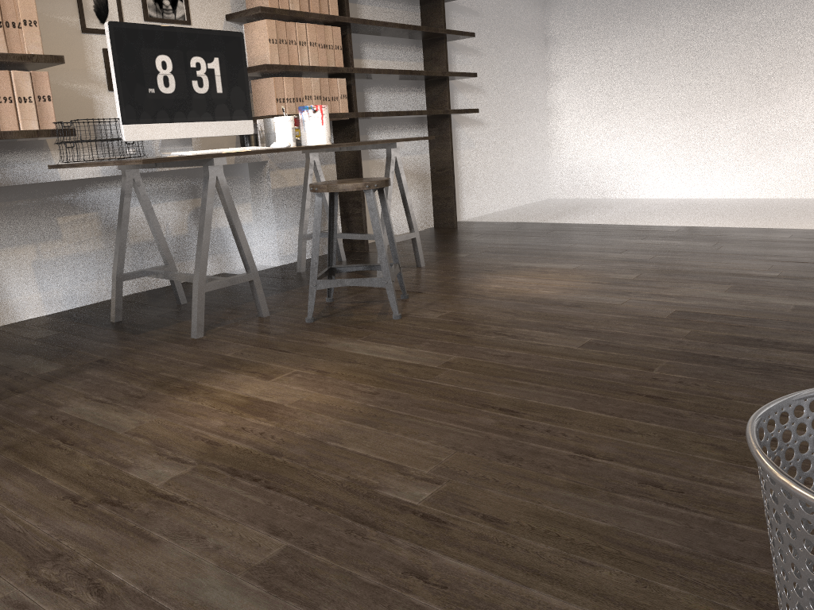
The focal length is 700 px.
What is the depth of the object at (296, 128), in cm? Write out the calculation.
Edge pixels: (295, 115), (298, 146)
True size ≈ 15.1 cm
Apparent size = √((298 - 295)² + (146 - 115)²) = 31 px
Depth = focal length × true size / apparent size = 700 × 15.1 / 31 = 341.0 cm
